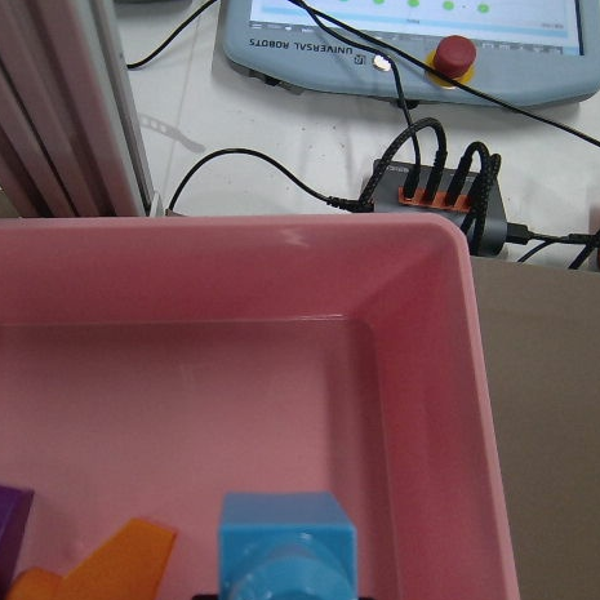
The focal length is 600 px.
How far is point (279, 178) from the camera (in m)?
0.464
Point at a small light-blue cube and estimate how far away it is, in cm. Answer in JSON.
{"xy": [287, 543], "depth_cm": 13.4}
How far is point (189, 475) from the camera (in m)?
0.290
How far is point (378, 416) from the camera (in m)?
0.300
